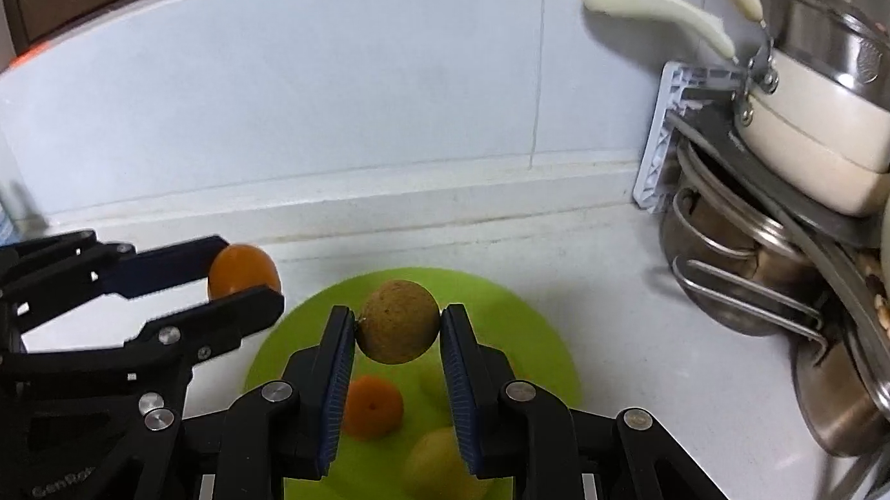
| the small brown round fruit at pixel x=399, y=319 width | 2.4 cm |
| Euclidean distance the small brown round fruit at pixel x=399, y=319 to the large orange at pixel x=242, y=267 | 6.9 cm |
| viewer distance to the small brown round fruit at pixel x=399, y=319 | 11.1 cm |
